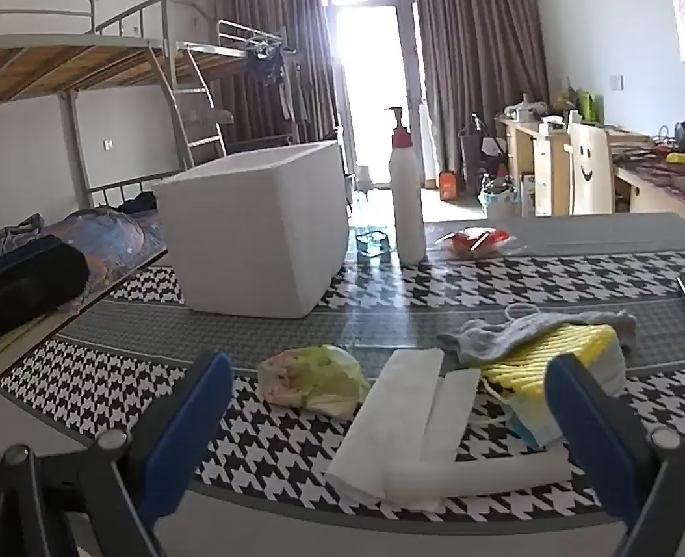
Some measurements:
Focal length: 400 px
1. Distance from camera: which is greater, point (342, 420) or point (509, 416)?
point (342, 420)
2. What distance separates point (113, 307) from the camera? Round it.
51cm
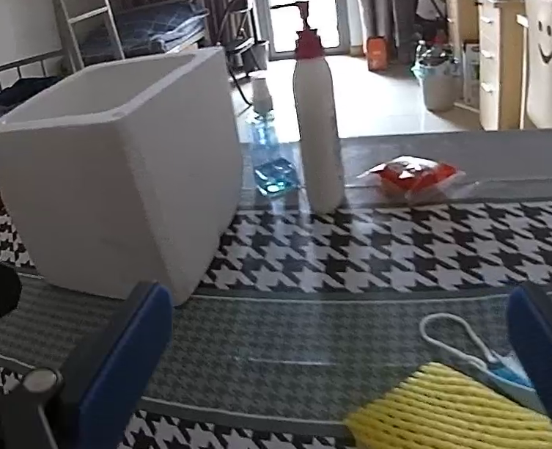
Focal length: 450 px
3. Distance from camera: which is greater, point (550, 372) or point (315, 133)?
point (315, 133)
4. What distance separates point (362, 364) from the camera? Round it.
28cm
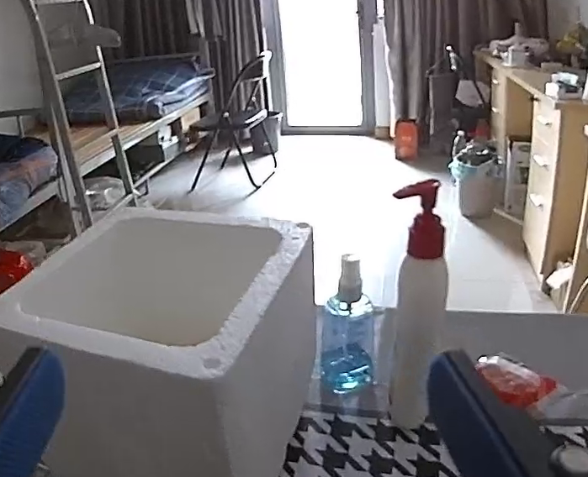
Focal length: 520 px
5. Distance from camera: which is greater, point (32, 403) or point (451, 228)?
point (451, 228)
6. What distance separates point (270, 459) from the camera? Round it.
31cm
